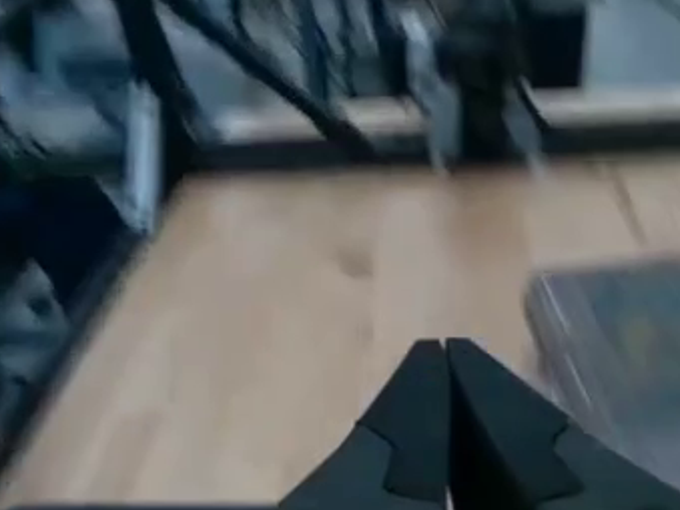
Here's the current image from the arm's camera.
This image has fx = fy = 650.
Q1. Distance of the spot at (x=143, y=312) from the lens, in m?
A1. 0.577 meters

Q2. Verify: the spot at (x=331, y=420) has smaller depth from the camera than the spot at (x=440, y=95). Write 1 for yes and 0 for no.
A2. 1

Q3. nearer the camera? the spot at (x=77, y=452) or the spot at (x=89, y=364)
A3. The spot at (x=77, y=452)

